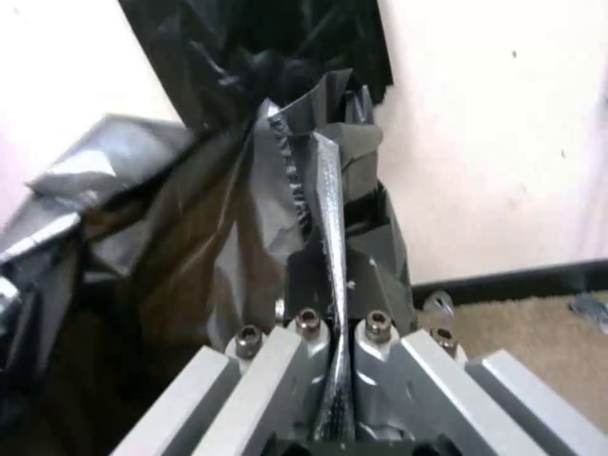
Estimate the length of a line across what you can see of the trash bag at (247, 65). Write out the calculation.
Actual span ~ 32.5 cm
Edges: (152, 65), (389, 65)
Span in pixels = 389 - 152 = 237 px
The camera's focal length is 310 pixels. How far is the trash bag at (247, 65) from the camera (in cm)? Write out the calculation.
Distance = focal length * actual span / span in pixels = 310 * 32.5 / 237 = 42.5 cm
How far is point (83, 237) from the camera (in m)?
0.196
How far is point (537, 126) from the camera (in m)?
0.428
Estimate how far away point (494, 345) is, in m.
0.579
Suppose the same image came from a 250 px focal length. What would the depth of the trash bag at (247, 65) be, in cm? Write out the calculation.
Distance = focal length * actual span / span in pixels = 250 * 32.5 / 237 = 34.3 cm
